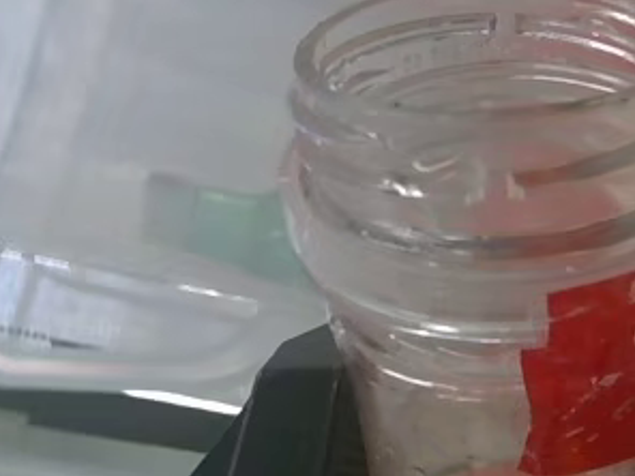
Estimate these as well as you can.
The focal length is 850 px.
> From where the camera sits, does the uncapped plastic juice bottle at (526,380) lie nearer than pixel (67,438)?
Yes
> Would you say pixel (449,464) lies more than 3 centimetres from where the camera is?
Yes
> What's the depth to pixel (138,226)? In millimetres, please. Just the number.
285
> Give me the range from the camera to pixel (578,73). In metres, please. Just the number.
0.082
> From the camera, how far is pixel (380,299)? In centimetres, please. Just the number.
7.2
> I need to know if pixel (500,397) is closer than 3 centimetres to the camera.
No
